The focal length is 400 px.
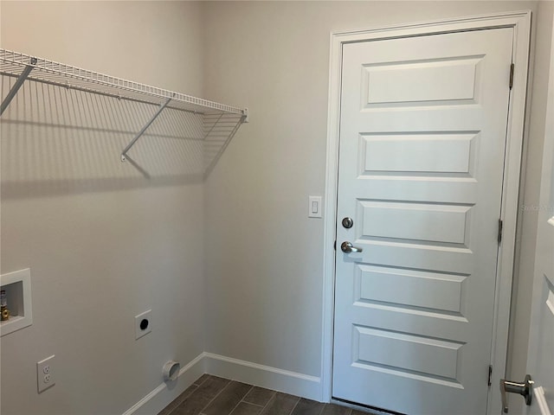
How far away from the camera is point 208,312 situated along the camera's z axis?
265 centimetres

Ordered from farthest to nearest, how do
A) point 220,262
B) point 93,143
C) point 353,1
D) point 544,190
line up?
point 220,262
point 353,1
point 93,143
point 544,190

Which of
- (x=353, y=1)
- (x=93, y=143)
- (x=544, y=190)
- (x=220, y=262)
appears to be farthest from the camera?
(x=220, y=262)

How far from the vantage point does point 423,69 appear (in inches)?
78.3

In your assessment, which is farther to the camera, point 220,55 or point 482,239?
point 220,55

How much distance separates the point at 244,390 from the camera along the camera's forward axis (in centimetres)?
250

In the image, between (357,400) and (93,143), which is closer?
(93,143)

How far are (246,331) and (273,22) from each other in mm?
1857

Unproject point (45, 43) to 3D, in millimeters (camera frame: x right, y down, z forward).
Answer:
(-877, -622, 1531)

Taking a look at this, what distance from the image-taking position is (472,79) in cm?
191

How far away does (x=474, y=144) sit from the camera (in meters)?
1.94

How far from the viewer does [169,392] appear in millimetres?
2336

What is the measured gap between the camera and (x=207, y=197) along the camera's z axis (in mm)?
2568

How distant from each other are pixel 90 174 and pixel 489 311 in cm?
198

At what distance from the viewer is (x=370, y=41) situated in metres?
2.08

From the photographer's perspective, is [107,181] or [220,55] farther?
[220,55]

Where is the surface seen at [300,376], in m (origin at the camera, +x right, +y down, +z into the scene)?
(0.14, 1.02, 2.44)

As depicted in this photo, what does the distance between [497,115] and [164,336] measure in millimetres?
2073

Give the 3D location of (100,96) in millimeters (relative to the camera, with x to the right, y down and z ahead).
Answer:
(-779, -492, 1788)

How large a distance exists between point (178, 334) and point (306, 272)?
85 centimetres

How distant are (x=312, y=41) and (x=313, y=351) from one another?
176cm

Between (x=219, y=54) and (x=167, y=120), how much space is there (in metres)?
0.56

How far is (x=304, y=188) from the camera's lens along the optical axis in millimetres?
2301
